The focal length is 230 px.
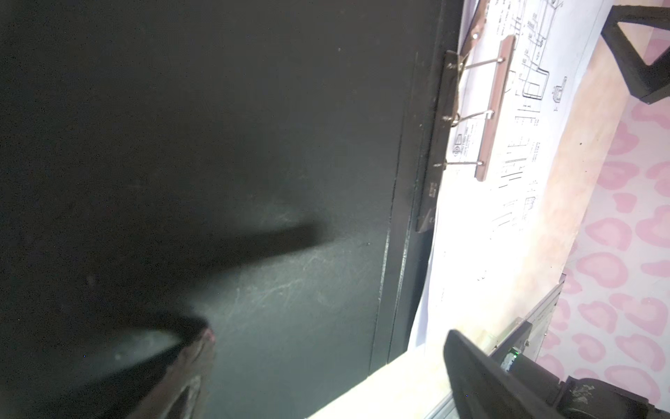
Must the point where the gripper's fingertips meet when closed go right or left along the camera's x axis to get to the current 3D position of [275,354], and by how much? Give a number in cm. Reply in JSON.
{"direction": "left", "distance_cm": 2.5}

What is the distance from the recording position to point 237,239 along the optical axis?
89 mm

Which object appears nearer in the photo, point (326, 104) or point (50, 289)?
point (50, 289)

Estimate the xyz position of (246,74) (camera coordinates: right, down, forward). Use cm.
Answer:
(-2.6, -4.1, 7.6)

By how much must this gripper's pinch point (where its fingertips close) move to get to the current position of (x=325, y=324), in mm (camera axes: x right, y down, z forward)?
(-1, 9, 36)

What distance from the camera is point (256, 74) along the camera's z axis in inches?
3.04

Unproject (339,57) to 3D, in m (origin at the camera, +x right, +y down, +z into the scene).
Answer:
(0.005, -0.055, 0.092)

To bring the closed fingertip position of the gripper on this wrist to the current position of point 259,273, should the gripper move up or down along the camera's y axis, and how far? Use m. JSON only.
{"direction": "up", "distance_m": 0.026}

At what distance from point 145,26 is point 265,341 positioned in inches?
4.52

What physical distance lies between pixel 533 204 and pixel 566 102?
0.102m

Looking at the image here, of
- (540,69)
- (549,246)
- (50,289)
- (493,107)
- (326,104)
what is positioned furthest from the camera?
(549,246)

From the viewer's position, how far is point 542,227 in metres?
0.323

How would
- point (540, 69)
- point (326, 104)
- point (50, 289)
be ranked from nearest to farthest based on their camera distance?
1. point (50, 289)
2. point (326, 104)
3. point (540, 69)

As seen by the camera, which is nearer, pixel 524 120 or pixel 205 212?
pixel 205 212

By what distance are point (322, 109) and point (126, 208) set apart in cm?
7.2

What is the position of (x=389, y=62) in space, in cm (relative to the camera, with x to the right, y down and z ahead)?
(2.8, -6.2, 10.5)

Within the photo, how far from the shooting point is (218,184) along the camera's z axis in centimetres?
8.0

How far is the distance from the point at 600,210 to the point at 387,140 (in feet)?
2.130

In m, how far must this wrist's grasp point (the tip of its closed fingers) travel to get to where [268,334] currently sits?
0.032

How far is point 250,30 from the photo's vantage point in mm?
73

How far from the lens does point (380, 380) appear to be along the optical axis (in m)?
0.185

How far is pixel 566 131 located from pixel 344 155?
12.50 inches

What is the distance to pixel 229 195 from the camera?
0.083m

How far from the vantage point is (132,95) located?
0.205ft

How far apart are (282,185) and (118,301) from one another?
0.063m

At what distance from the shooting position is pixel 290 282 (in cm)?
10.9
